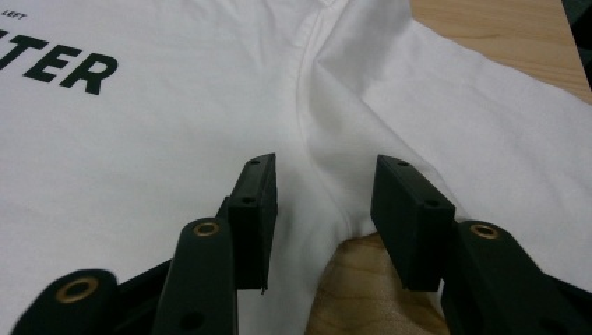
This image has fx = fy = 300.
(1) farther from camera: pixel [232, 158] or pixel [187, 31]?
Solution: Pixel [187, 31] is further.
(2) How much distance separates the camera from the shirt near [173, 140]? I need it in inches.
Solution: It's 4.4 in away.
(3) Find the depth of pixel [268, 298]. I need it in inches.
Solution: 3.3 in, roughly.
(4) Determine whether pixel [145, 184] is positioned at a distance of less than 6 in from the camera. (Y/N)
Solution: Y
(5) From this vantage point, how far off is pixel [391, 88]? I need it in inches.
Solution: Approximately 5.8 in.
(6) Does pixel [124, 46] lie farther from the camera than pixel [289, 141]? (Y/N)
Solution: Y
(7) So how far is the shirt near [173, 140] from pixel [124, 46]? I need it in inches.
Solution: roughly 2.6 in
